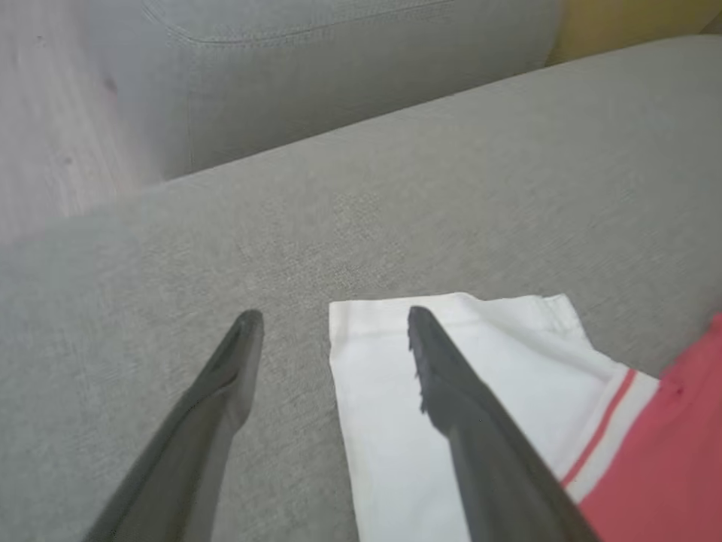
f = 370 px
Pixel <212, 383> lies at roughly 0.073 metres from the camera.
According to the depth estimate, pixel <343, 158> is 0.233 metres from the camera.
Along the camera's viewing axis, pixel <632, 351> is 0.188 metres out.
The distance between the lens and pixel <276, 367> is 0.155 metres.
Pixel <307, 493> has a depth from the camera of 0.134 metres.
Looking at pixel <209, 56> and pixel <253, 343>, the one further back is pixel <209, 56>.
